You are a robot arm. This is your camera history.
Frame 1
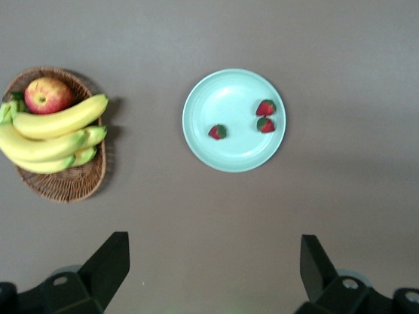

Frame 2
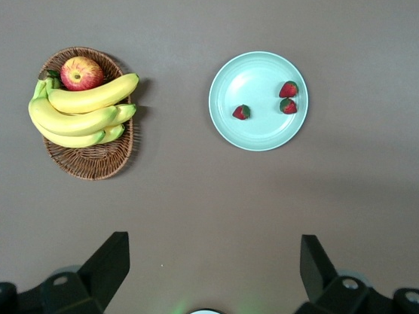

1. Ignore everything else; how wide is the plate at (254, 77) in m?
0.200 metres.
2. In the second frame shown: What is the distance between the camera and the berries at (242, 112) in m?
0.580 metres.
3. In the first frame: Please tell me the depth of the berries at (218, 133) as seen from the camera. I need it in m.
0.556 metres.
